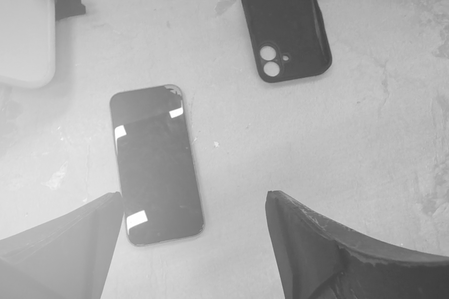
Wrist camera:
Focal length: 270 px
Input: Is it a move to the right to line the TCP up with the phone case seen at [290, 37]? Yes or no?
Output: Yes.
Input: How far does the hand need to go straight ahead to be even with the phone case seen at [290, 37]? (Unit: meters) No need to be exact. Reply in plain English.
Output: Close to 0.19m.
